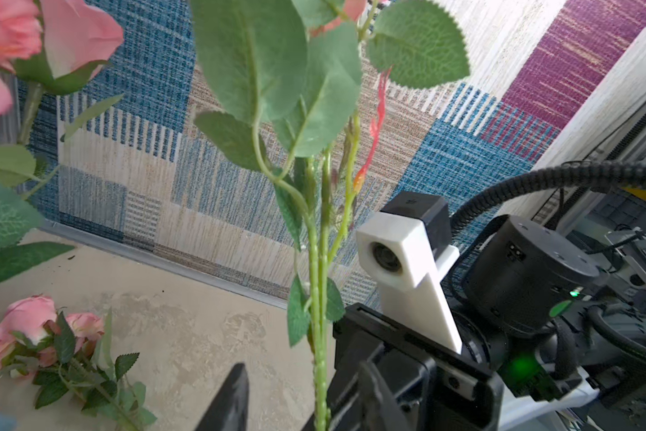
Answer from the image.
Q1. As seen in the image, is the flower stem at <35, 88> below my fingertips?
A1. no

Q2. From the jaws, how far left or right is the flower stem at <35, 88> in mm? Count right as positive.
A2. -160

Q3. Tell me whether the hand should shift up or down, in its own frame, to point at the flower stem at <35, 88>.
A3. up

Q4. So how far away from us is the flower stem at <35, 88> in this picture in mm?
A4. 180

